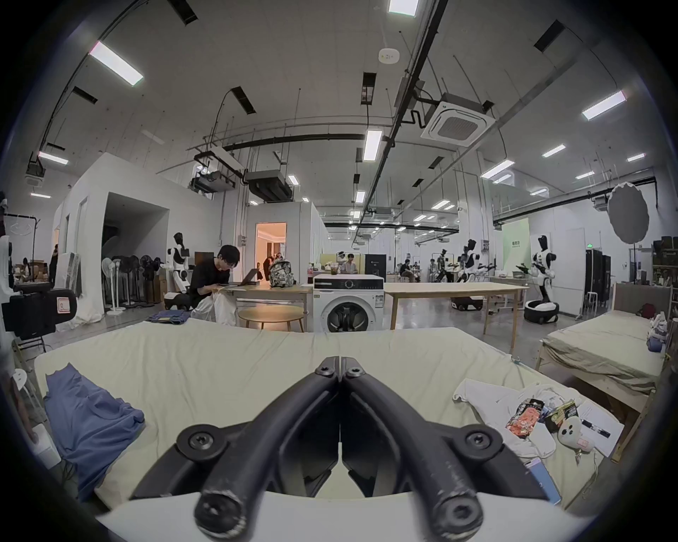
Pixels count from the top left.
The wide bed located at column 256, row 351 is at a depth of 0.80 metres.
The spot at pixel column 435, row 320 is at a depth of 3.43 metres.
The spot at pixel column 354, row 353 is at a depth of 0.83 metres.
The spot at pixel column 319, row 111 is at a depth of 4.48 metres.
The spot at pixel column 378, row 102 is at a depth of 4.05 metres.
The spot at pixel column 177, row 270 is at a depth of 3.12 metres.
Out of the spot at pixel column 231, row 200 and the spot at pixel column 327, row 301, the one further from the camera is the spot at pixel column 231, row 200.
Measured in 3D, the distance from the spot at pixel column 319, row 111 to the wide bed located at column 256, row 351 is 6.09 metres.
